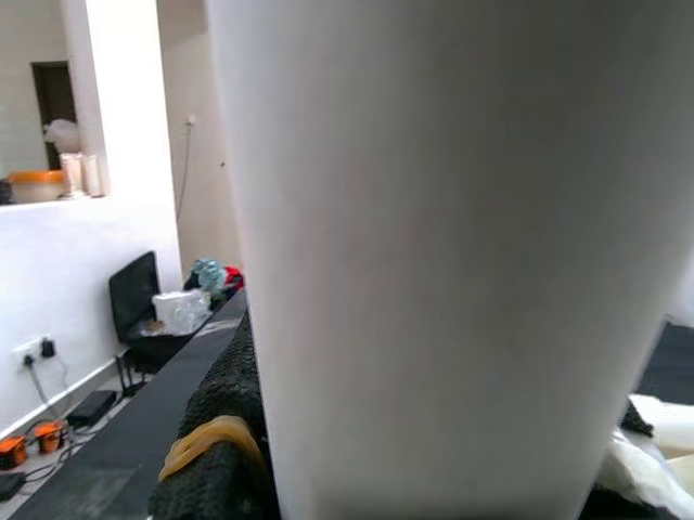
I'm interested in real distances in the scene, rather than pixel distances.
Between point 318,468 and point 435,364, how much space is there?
0.083 feet

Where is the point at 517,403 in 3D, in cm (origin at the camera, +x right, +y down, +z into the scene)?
(2.2, 1.9, 5.7)

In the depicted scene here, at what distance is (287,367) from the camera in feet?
0.203

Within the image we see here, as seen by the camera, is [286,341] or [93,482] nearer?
[286,341]

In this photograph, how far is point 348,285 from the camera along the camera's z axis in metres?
0.054

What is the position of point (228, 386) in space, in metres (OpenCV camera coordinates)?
(-0.020, 0.023, 0.076)

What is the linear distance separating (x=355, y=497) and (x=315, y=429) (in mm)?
13

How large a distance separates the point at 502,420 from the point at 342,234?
0.108 ft

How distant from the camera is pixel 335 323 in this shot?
5.6cm

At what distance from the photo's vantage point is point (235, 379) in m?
0.077

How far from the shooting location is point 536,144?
5.0cm

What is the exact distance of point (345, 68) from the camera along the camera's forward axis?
0.050 m

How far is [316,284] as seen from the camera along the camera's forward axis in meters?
0.056

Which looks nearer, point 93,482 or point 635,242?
point 635,242

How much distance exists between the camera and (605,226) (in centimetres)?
5.2

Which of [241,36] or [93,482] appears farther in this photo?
[93,482]

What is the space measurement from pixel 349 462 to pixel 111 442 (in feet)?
1.520
